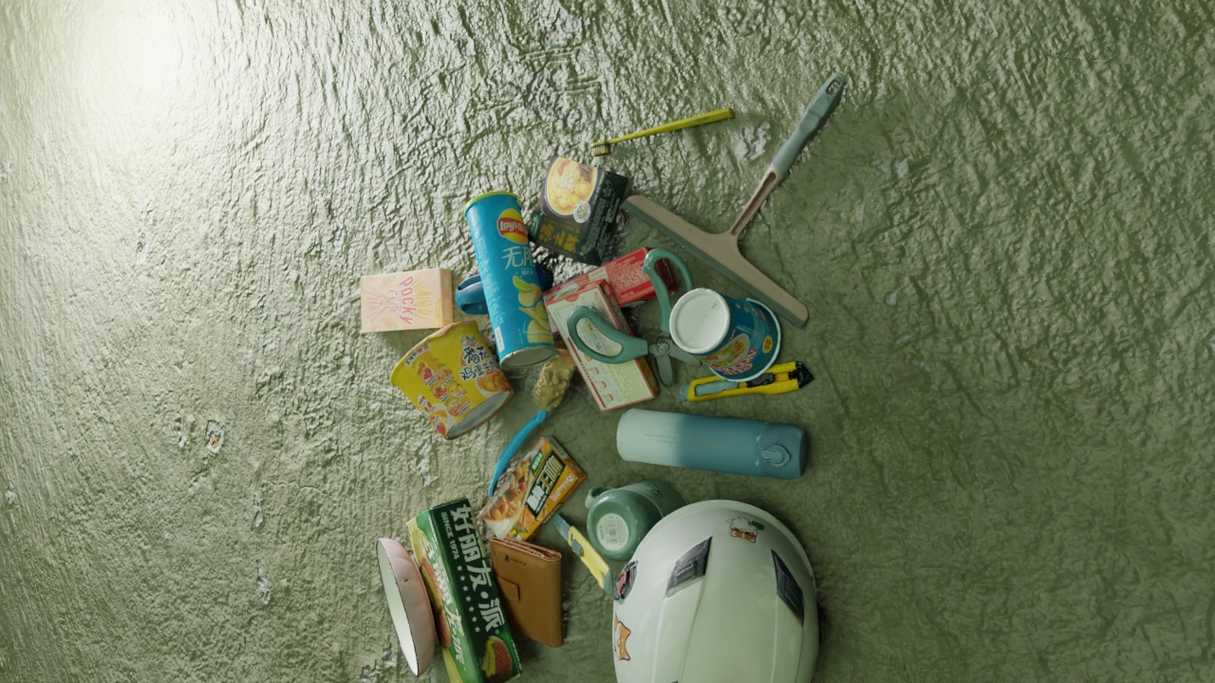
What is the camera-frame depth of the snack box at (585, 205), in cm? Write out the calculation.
Opposite edges: (595, 166), (561, 254)
Physical span across the line of sight ≈ 11.7 cm
Apparent span = √((595 − 561)² + (254 − 166)²) = 94 px
Focal length ≈ 870 px
Depth = focal length × physical span ÷ apparent span = 870 × 11.7 ÷ 94 = 108.3 cm
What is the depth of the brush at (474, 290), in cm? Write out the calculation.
Opposite edges: (455, 299), (553, 281)
Physical span across the line of sight ≈ 13.0 cm
Apparent span = √((553 − 455)² + (299 − 281)²) = 100 px
Depth = focal length × physical span ÷ apparent span = 870 × 13.0 ÷ 100 = 113.1 cm
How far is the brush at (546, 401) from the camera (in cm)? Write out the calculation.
Opposite edges: (562, 349), (490, 497)
Physical span across the line of sight ≈ 21.2 cm
Apparent span = √((562 − 490)² + (497 − 349)²) = 165 px
Depth = focal length × physical span ÷ apparent span = 870 × 21.2 ÷ 165 = 111.8 cm
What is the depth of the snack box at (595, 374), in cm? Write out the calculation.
Opposite edges: (573, 290), (632, 404)
Physical span across the line of sight ≈ 15.4 cm
Apparent span = √((632 − 573)² + (404 − 290)²) = 128 px
Depth = focal length × physical span ÷ apparent span = 870 × 15.4 ÷ 128 = 104.7 cm
